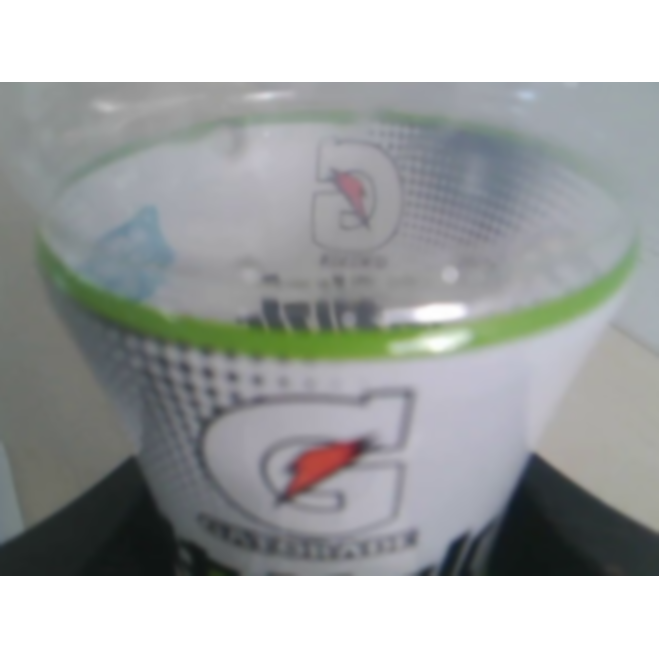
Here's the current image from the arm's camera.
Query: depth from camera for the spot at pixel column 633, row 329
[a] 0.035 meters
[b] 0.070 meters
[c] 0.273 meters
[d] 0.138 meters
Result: c
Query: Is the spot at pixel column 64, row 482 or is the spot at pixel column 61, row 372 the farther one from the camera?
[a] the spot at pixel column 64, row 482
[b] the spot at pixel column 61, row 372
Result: b
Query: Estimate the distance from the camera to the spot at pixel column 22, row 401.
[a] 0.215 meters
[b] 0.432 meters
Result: a
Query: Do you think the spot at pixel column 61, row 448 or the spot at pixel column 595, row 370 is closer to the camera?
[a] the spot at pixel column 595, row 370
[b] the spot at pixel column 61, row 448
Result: b
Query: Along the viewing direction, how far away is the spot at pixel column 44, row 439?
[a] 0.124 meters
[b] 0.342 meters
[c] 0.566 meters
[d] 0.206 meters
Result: d
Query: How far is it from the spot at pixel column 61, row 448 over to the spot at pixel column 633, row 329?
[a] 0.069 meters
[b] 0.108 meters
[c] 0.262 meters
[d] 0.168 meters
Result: c
